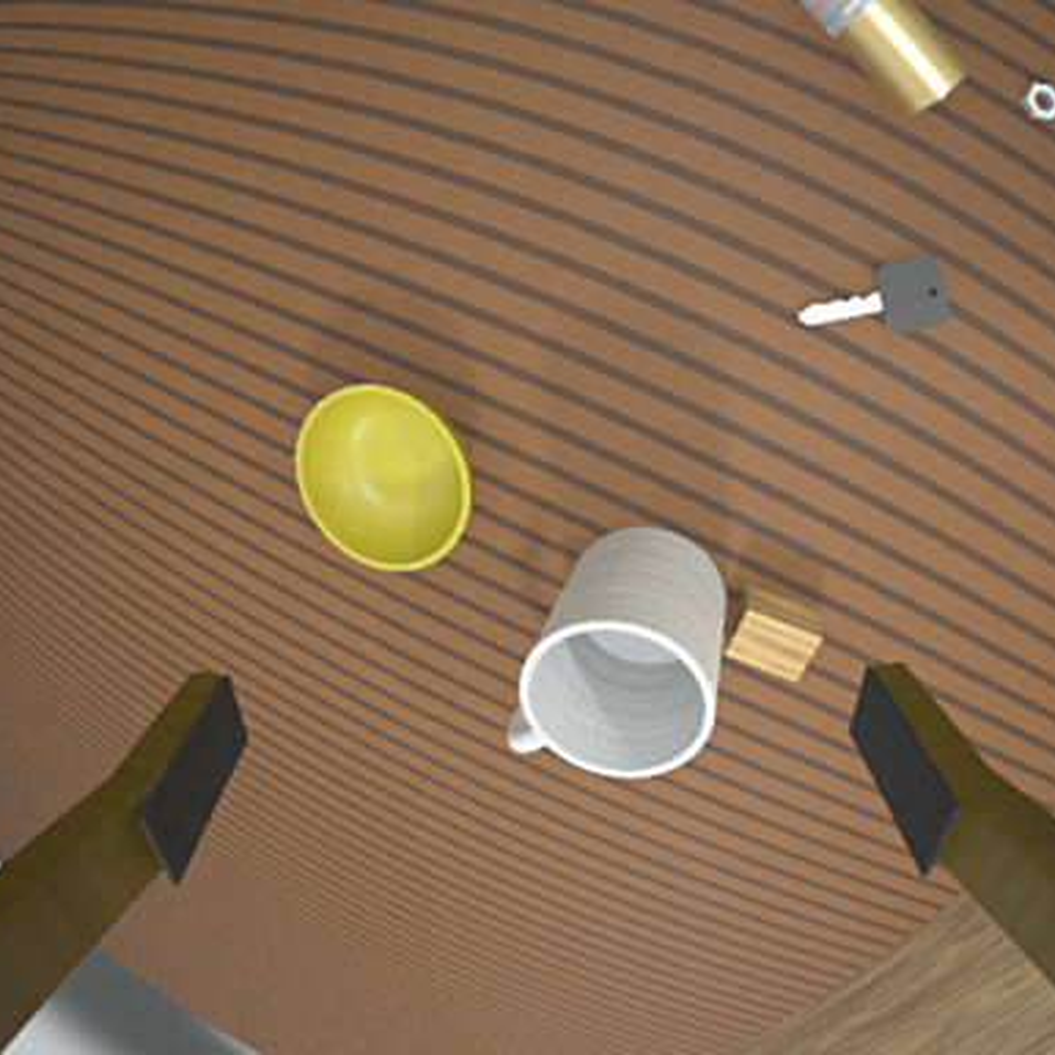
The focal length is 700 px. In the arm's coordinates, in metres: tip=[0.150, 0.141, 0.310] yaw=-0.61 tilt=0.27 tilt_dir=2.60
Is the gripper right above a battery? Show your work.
Battery: at (894, 48)
Going straight down, the gripper lands at: (682, 383)
Error right in the picture ≈ 0.074 m
Error up in the picture ≈ 0.135 m
Picture right, in the arm's axes = (cos(yaw), sin(yaw)) = (cos(-0.61), sin(-0.61)) = (0.820, -0.573)
Picture up, in the arm's axes = (-sin(yaw), cos(yaw)) = (0.573, 0.820)
Move = error right * picture right + error up * picture up = 0.074 * (0.820, -0.573) + 0.135 * (0.573, 0.820) = (0.138, 0.068) m
New position = tip + move = (0.150, 0.141) + (0.138, 0.068) = (0.288, 0.209) m
Distance to move = sqrt(0.138^2 + 0.068^2) = 0.154 m
Lined up (within 0.02 m)? 0.154 >= 0.02, so no
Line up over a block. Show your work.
Block: at (773, 633)
Going straight down, the gripper lands at: (682, 383)
Error right in the picture ≈ 0.048 m
Error up in the picture ≈ -0.100 m
Picture right, in the arm's axes = (cos(yaw), sin(yaw)) = (cos(-0.61), sin(-0.61)) = (0.820, -0.573)
Picture up, in the arm's axes = (-sin(yaw), cos(yaw)) = (0.573, 0.820)
Move = error right * picture right + error up * picture up = 0.048 * (0.820, -0.573) + (-0.100) * (0.573, 0.820) = (-0.018, -0.110) m
New position = tip + move = (0.150, 0.141) + (-0.018, -0.110) = (0.132, 0.031) m
Distance to move = sqrt((-0.018)^2 + (-0.110)^2) = 0.111 m
Lined up before the move (within 0.02 m)? 0.111 >= 0.02, so no
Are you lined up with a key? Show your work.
Key: at (897, 298)
Going straight down, the gripper lands at: (682, 383)
Error right in the picture ≈ 0.084 m
Error up in the picture ≈ 0.043 m
Picture right, in the arm's axes = (cos(yaw), sin(yaw)) = (cos(-0.61), sin(-0.61)) = (0.820, -0.573)
Picture up, in the arm's axes = (-sin(yaw), cos(yaw)) = (0.573, 0.820)
Move = error right * picture right + error up * picture up = 0.084 * (0.820, -0.573) + 0.043 * (0.573, 0.820) = (0.094, -0.013) m
New position = tip + move = (0.150, 0.141) + (0.094, -0.013) = (0.244, 0.128) m
Distance to move = sqrt(0.094^2 + (-0.013)^2) = 0.095 m
Lined up (within 0.02 m)? 0.095 >= 0.02, so no
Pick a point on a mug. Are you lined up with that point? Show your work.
Mug: at (627, 677)
Going straight down, the gripper lands at: (682, 383)
Error right in the picture ≈ -0.016 m
Error up in the picture ≈ -0.137 m
Picture right, in the arm's axes = (cos(yaw), sin(yaw)) = (cos(-0.61), sin(-0.61)) = (0.820, -0.573)
Picture up, in the arm's axes = (-sin(yaw), cos(yaw)) = (0.573, 0.820)
Move = error right * picture right + error up * picture up = -0.016 * (0.820, -0.573) + (-0.137) * (0.573, 0.820) = (-0.092, -0.103) m
New position = tip + move = (0.150, 0.141) + (-0.092, -0.103) = (0.058, 0.038) m
Distance to move = sqrt((-0.092)^2 + (-0.103)^2) = 0.138 m
Lined up (within 0.02 m)? 0.138 >= 0.02, so no
